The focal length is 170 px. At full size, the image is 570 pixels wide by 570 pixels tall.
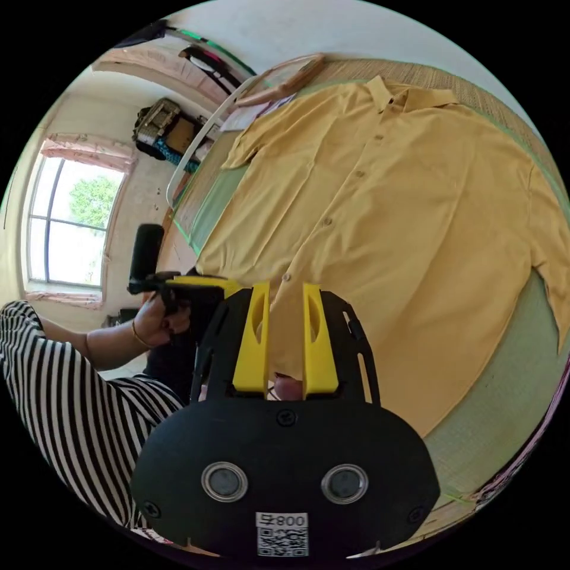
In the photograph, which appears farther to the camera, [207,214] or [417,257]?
[207,214]

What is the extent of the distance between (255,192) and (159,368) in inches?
17.84

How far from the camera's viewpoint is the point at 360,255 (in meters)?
0.198

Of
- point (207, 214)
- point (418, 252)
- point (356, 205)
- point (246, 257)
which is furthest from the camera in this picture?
point (207, 214)

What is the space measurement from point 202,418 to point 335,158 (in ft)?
1.094

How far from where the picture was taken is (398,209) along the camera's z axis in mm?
170

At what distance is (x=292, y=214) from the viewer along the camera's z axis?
0.259m

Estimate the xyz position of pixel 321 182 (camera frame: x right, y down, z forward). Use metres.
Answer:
(0.054, -0.173, 0.232)

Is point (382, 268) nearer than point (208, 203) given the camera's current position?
Yes

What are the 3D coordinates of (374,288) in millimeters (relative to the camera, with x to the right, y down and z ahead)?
(105, -3, 185)

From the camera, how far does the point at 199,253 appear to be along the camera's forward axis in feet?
1.270

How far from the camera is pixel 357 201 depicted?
7.90 inches

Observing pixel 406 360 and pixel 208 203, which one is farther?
pixel 208 203

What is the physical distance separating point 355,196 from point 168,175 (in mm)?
2662

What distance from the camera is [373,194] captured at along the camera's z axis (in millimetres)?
187

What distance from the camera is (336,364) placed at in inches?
2.63

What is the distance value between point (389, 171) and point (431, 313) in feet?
0.643

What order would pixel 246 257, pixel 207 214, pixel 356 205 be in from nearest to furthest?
1. pixel 356 205
2. pixel 246 257
3. pixel 207 214

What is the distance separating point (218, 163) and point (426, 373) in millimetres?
732

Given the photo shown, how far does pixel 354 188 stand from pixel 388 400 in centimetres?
28.9

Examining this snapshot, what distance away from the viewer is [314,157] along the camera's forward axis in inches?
9.35

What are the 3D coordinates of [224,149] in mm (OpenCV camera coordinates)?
(-223, -496, 438)

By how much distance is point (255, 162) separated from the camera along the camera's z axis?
1.004ft
